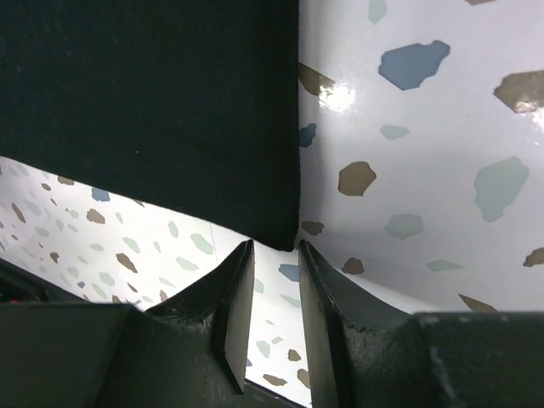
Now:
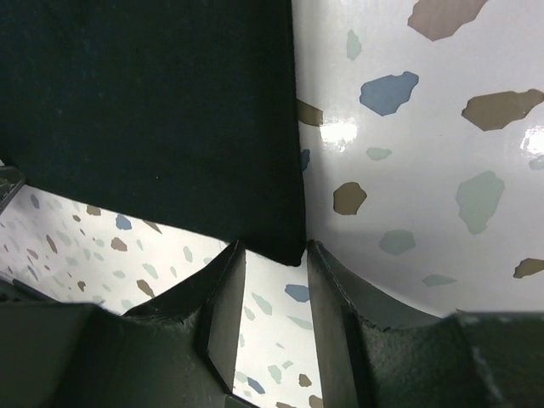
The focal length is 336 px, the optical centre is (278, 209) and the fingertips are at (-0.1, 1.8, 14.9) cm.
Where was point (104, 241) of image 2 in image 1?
[79, 213]
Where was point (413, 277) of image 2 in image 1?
[417, 261]
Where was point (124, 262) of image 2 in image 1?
[102, 234]
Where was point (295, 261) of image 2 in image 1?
[287, 246]
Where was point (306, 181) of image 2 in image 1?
[306, 162]
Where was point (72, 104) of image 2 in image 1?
[34, 57]
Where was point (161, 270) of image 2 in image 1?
[143, 245]
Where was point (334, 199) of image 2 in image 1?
[339, 178]
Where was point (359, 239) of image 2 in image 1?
[363, 221]
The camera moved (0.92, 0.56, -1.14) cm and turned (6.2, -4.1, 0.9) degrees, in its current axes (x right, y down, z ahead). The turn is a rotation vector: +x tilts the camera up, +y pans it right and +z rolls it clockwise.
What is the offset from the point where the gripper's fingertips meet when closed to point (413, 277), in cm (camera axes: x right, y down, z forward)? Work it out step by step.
Match in image 1: (417, 261)
Lens distortion: small
Without the rotation = (417, 261) rotated by (-6.2, 4.1, -0.9) degrees = (451, 299)
Parallax in x = 451 - 413 = 38 px
Pixels from centre = 451 - 278 = 173 px
Depth = (focal length × move right - pixels from centre × move ahead) / parallax = (336 × 0.92 - 173 × (-1.14)) / 38 = (309.12 - (-197.22)) / 38 = 506.34 / 38 = 13.3 cm
Right of the camera = (x - centre x) × depth / focal length = (413 - 278) × 13.3 / 336 = 5.3 cm
Down from the camera = (y - centre y) × depth / focal length = (277 - 209) × 13.3 / 336 = 2.7 cm
Offset = (right, down, depth) - fingertips = (5.3, 2.7, 13.3) - (-0.1, 1.8, 14.9) = (5.4, 0.9, -1.6) cm
Between the fingers? no
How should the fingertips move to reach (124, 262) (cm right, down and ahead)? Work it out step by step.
Match in image 1: (102, 234)
Lens distortion: small
Without the rotation = (102, 234) rotated by (-6.2, 4.1, -0.9) degrees = (130, 272)
Parallax in y = 272 - 262 = 10 px
Pixels from centre = 272 - 209 = 63 px
Depth = (focal length × move down - pixels from centre × move ahead) / parallax = (336 × 0.56 - 63 × (-1.14)) / 10 = (188.16 - (-71.82)) / 10 = 259.98 / 10 = 26.0 cm
Right of the camera ≈ -12.1 cm
Down from the camera ≈ 4.1 cm
Offset = (right, down, depth) - fingertips = (-12.1, 4.1, 26.0) - (-0.1, 1.8, 14.9) = (-12.0, 2.3, 11.1) cm
Between the fingers? no
